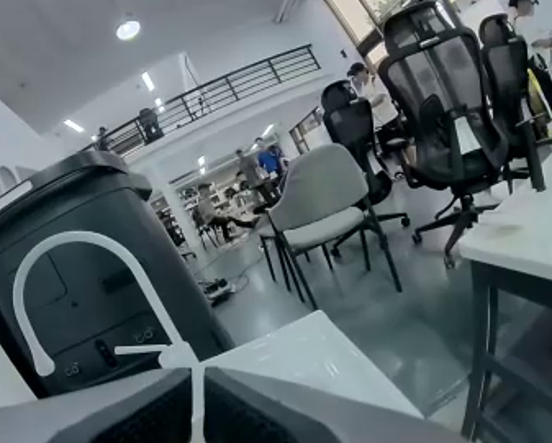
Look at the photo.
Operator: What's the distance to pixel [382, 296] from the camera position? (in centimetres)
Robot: around 128.1 centimetres
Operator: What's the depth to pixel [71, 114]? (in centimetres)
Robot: around 453.5 centimetres
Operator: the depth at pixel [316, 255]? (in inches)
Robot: around 86.5 inches
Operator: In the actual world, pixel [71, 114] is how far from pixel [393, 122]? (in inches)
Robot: around 263.1 inches
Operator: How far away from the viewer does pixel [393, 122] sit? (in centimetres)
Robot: around 321.5 centimetres
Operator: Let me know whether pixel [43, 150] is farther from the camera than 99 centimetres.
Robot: yes
